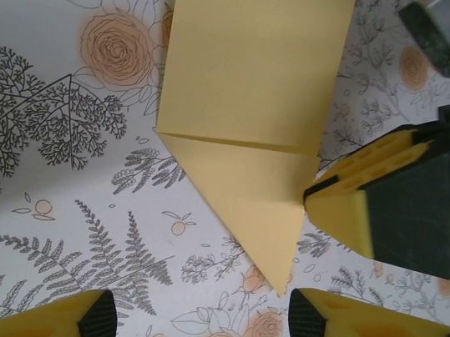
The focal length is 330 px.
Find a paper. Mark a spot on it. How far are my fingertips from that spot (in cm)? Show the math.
Where the fingertips would meet: pixel (202, 303), depth: about 9.4 cm
Paper: pixel (253, 59), depth: about 17.4 cm
Ahead = object depth - fingertip depth = 17.4 - 9.4 = 8.0 cm
Right of the fingertips: about 2.9 cm
Down from the fingertips: about -10.2 cm
Straight-line distance = sqrt(ahead^2 + right^2 + down^2) = sqrt(8.0^2 + 2.9^2 + (-10.2)^2) = 13.3 cm
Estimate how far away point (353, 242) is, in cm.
15.8
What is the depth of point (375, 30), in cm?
26.3
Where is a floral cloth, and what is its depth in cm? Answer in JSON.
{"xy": [58, 197], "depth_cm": 16.3}
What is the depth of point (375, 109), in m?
0.264
